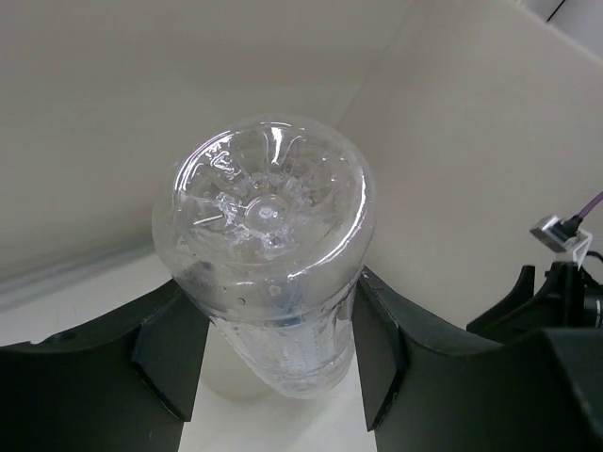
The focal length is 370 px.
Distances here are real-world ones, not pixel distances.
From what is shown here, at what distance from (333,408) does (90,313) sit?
41.6cm

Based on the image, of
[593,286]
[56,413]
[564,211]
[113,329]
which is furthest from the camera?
[564,211]

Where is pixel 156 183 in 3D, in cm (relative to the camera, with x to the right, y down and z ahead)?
(-22.4, -7.6, 60.0)

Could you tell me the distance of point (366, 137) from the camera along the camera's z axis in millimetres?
803

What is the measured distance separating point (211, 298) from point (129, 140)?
1.495 ft

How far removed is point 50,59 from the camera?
357mm

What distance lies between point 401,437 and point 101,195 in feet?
1.83

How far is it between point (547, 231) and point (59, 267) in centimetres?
68.6

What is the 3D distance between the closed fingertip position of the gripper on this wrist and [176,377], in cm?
5.9

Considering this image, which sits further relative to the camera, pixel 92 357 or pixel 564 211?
pixel 564 211

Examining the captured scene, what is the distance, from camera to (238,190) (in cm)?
12.3

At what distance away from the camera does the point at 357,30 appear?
63.7cm

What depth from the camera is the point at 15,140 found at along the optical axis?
392mm

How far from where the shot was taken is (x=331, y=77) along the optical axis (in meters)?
0.69

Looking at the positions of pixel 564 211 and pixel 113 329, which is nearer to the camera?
pixel 113 329

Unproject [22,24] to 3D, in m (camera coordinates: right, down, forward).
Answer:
(-0.239, -0.180, 0.322)

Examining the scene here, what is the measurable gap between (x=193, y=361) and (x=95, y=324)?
0.138ft

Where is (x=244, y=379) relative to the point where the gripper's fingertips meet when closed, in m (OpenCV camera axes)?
(-0.073, 0.221, 0.432)

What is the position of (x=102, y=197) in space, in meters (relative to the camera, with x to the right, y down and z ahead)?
(-0.282, -0.047, 0.540)

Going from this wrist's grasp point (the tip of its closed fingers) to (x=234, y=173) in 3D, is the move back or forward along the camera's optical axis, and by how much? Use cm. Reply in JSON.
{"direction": "back", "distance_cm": 2.7}

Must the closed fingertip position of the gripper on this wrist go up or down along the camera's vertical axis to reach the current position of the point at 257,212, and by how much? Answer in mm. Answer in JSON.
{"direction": "up", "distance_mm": 22}

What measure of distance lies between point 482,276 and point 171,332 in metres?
0.74

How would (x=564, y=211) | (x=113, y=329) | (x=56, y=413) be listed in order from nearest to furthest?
(x=56, y=413), (x=113, y=329), (x=564, y=211)

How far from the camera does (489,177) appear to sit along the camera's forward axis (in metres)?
0.66

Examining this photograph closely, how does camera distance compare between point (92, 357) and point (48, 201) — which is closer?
point (92, 357)

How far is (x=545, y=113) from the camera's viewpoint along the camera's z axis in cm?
57.7

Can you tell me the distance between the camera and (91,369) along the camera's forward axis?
61 mm
